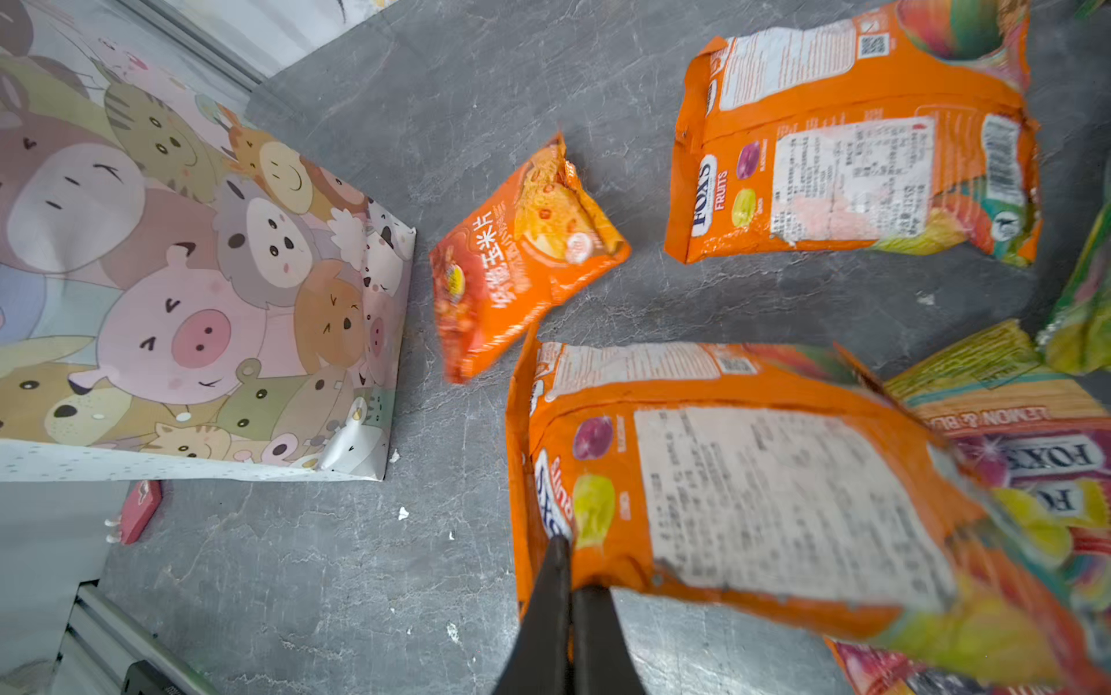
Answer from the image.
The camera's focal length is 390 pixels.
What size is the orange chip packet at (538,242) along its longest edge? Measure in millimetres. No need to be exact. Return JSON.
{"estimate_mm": 139}
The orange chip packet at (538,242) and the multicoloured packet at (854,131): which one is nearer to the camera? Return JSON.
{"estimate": "multicoloured packet"}
